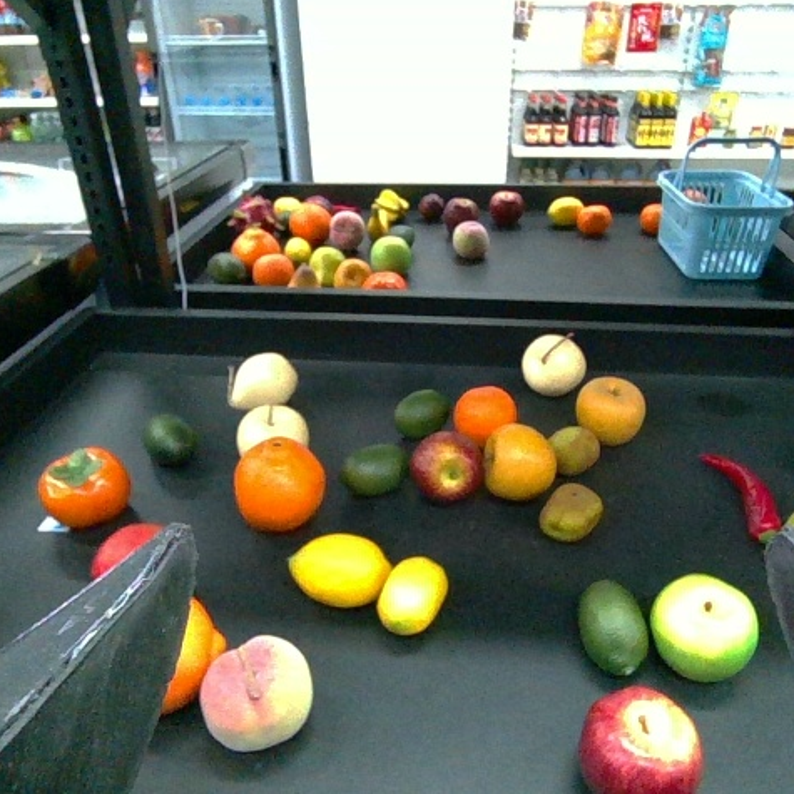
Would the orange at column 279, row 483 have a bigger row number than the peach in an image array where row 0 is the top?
no

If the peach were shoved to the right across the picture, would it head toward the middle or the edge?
the middle

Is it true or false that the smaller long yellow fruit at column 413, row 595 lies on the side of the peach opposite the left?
true

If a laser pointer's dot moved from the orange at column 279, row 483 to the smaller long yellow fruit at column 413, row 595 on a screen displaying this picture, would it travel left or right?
right

